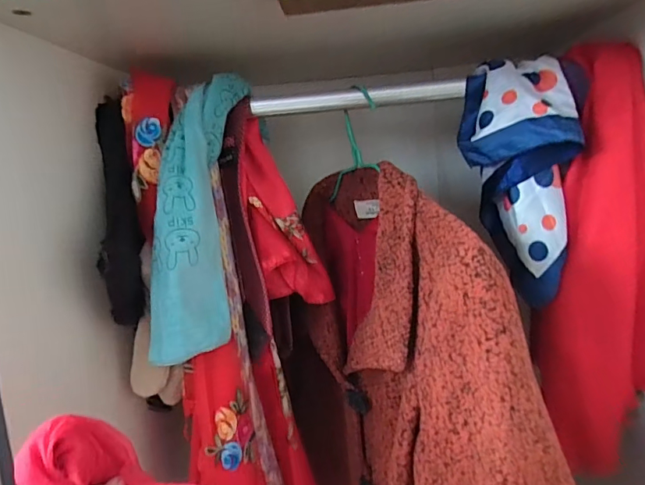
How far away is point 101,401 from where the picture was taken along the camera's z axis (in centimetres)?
57.4

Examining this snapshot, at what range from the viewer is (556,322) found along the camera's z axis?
544 millimetres

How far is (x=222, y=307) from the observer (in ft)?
1.72

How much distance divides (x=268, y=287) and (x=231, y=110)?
23.0 cm

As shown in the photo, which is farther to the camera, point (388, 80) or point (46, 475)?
point (388, 80)

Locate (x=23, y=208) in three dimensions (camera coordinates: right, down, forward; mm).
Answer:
(-301, -34, 460)

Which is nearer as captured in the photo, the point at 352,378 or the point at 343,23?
the point at 352,378

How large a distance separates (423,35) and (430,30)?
16 mm

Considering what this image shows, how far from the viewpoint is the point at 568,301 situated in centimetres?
53.7

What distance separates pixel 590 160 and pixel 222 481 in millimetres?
588

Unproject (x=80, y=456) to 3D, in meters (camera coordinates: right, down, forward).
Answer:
(-0.148, 0.131, 0.283)

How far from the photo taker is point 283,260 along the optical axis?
0.55 meters

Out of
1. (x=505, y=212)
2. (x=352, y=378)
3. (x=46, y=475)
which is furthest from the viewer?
(x=352, y=378)

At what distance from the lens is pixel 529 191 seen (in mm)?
540

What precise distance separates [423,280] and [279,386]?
25.6cm

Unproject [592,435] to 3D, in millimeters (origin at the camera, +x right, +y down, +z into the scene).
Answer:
(309, 221, 537)

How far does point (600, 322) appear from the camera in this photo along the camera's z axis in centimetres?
52.8

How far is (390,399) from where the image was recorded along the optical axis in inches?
22.69

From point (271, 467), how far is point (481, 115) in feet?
1.80

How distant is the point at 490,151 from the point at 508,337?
0.785ft

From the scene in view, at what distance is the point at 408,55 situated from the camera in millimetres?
837

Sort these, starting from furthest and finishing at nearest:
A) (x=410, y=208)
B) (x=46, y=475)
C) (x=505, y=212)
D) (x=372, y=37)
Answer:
(x=372, y=37), (x=505, y=212), (x=410, y=208), (x=46, y=475)

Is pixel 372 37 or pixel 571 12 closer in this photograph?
pixel 571 12
